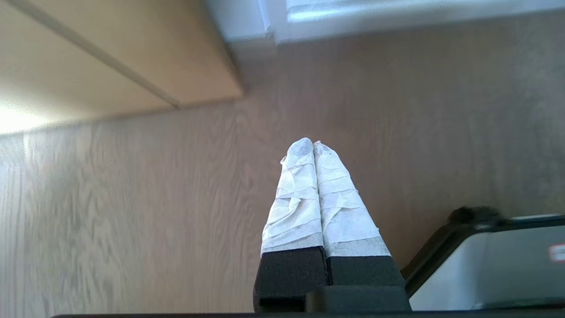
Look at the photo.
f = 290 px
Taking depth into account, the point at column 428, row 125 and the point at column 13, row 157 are 101.6 cm apart.
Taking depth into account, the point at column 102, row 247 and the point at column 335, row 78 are 69.4 cm apart.
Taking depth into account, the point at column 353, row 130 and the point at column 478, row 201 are 32.7 cm apart.
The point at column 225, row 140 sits 69.2 cm from the camera.
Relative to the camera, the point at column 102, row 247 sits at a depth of 69.2 cm.
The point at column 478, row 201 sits 65.3 cm from the camera.
